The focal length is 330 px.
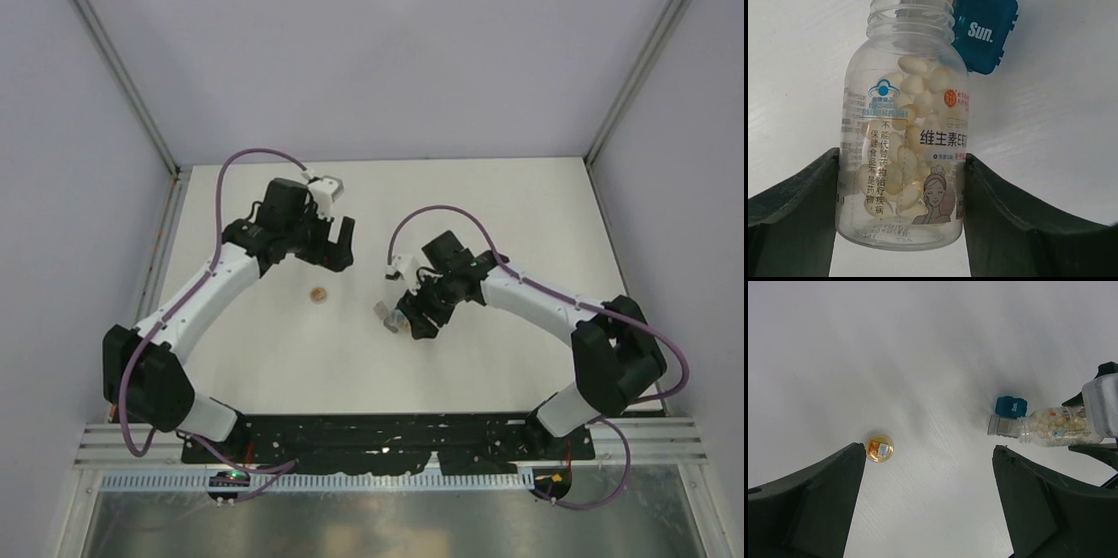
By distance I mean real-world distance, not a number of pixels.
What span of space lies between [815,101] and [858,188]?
116 millimetres

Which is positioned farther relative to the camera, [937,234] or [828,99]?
[828,99]

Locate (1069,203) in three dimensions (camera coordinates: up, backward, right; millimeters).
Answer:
(-40, -213, 85)

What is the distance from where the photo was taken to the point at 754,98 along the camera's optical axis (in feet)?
0.70

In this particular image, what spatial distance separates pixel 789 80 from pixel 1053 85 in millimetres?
162

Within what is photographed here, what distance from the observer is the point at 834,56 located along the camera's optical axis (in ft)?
0.64

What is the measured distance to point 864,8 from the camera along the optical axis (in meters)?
0.18

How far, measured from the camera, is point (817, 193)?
4.11 inches

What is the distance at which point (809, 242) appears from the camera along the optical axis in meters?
0.10

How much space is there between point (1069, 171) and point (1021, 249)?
0.15m

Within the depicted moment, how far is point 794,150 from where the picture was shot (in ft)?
0.73

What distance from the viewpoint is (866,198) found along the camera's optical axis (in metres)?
0.11

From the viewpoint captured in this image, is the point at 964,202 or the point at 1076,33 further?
the point at 1076,33

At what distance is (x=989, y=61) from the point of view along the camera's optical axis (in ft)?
0.53

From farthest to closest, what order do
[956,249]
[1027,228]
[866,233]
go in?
[956,249]
[866,233]
[1027,228]

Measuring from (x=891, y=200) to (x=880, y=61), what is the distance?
48 millimetres

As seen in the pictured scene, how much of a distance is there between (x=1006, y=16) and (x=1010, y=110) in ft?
0.19

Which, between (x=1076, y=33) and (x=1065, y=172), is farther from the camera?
(x=1065, y=172)

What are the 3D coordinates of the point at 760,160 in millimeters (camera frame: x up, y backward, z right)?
(-16, -231, -127)

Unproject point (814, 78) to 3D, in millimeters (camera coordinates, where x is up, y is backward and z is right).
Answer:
(38, -201, -76)

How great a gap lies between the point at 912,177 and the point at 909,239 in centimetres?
2.1

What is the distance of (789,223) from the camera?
3.18 inches

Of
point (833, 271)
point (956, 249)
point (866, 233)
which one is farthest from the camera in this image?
point (833, 271)
